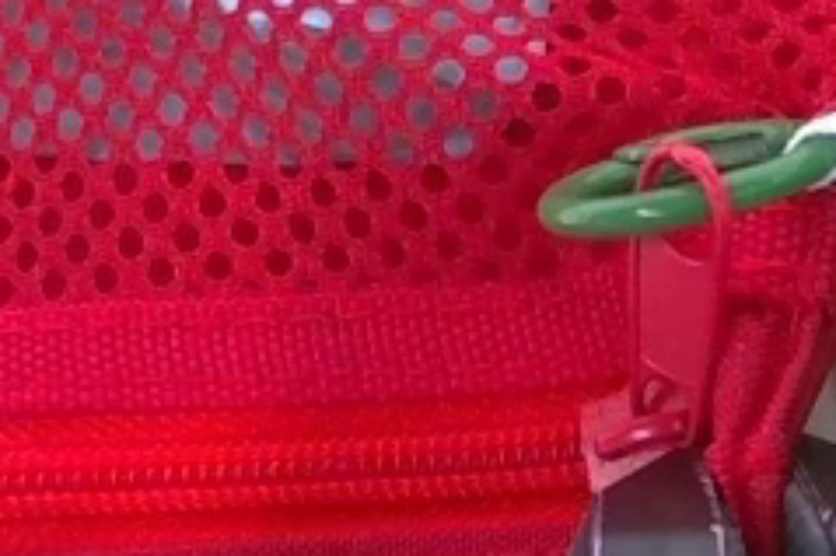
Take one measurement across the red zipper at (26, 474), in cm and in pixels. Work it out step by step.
Actual span: about 1.1 cm
Edge pixels: (22, 420), (32, 549)
Span in pixels = sqrt((32 - 22)^2 + (549 - 420)^2) = 129 px
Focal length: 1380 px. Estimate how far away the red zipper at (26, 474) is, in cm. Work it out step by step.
Depth = focal length * actual span / span in pixels = 1380 * 1.1 / 129 = 11.8 cm
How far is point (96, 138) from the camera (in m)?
0.12
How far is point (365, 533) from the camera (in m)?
0.11
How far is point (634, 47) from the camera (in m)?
0.11
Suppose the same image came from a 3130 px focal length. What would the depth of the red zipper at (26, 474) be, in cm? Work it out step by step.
Depth = focal length * actual span / span in pixels = 3130 * 1.1 / 129 = 26.7 cm
